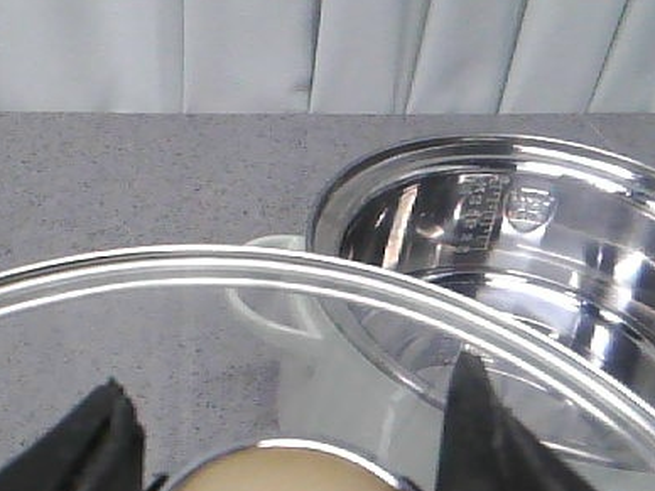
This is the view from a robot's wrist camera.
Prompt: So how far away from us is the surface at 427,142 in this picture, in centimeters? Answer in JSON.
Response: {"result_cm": 46.3}

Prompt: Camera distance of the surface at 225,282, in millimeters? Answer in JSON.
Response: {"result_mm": 208}

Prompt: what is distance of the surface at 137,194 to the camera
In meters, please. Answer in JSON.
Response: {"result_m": 0.636}

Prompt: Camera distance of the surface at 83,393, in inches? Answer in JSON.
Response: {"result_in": 17.8}

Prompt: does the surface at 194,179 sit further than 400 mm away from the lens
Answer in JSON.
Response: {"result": true}

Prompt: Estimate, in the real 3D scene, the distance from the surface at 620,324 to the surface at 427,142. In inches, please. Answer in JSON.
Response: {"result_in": 6.0}

